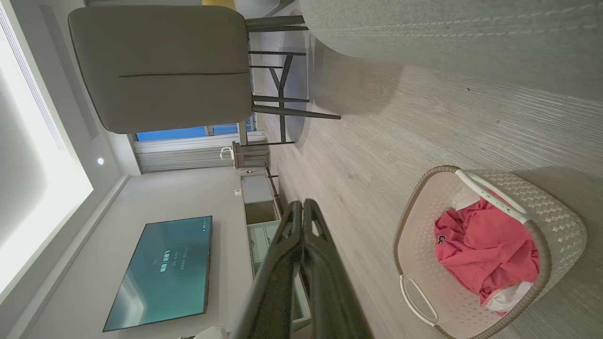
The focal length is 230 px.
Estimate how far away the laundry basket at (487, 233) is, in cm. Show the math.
Real size ≈ 31.1 cm
Edge pixels: (422, 319), (527, 181)
Size in pixels = √((527 − 422)² + (319 − 181)²) = 173 px
Depth = focal length × real size / size in pixels = 230 × 31.1 / 173 = 41.3 cm
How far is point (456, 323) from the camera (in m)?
0.420
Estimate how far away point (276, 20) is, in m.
0.872
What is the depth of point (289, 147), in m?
2.079
